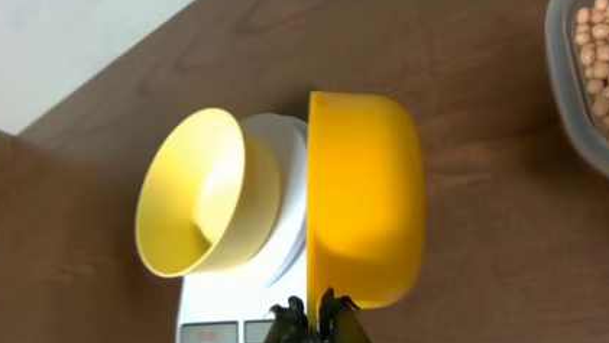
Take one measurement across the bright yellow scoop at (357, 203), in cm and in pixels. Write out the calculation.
Actual size ≈ 2.9 cm
Opposite edges: (308, 203), (424, 203)
Size in the image = 424 - 308 = 116 px
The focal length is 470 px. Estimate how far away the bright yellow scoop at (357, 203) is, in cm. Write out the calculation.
Distance from the camera = focal length * actual size / size in the image = 470 * 2.9 / 116 = 11.8 cm
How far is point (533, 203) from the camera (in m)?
0.250
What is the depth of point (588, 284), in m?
0.220
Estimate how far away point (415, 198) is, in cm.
11.3
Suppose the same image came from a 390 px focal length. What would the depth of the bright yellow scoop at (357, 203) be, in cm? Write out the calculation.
Distance from the camera = focal length * actual size / size in the image = 390 * 2.9 / 116 = 9.8 cm
